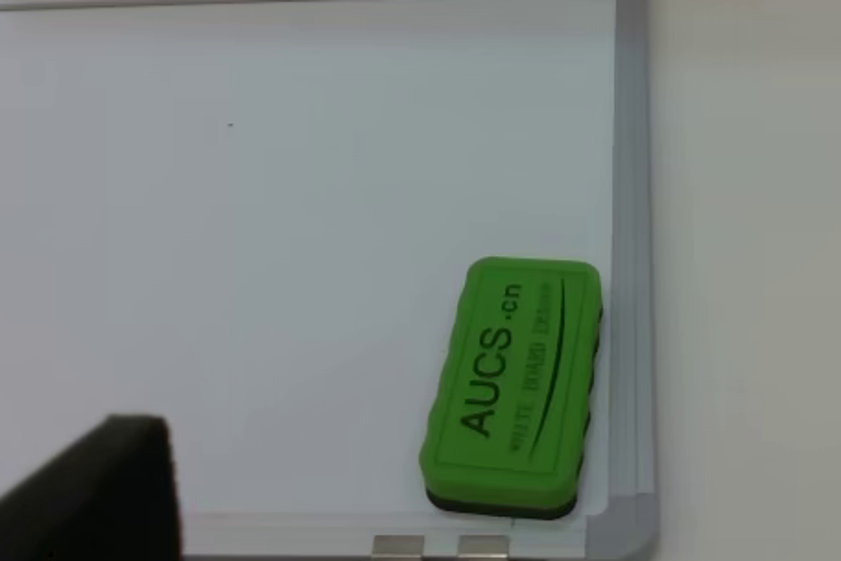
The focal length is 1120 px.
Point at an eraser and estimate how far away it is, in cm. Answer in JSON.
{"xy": [509, 392], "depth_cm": 42.2}
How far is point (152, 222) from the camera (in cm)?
52.6
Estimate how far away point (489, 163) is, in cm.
53.3
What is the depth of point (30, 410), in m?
0.463
